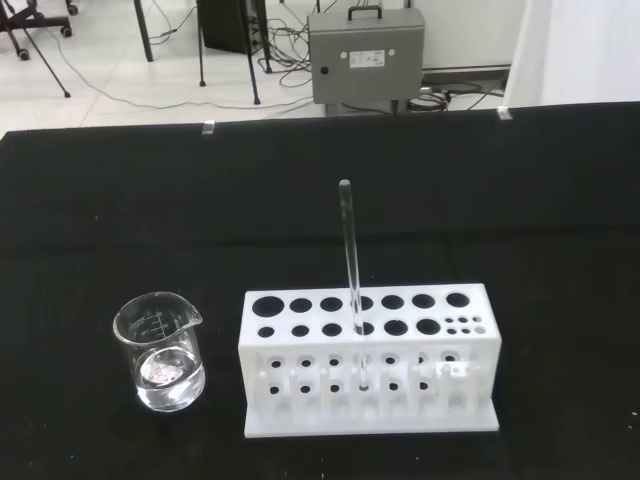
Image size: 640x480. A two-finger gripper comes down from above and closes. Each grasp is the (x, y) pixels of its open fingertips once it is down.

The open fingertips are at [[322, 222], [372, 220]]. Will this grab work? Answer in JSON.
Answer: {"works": true}

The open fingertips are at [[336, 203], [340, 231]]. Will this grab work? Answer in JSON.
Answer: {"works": true}

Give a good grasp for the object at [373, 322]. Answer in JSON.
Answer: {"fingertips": [[322, 199], [386, 218]]}

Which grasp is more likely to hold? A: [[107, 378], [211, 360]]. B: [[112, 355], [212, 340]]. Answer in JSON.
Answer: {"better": "B", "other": "slips"}

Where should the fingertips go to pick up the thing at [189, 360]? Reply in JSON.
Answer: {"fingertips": [[112, 355], [209, 322]]}

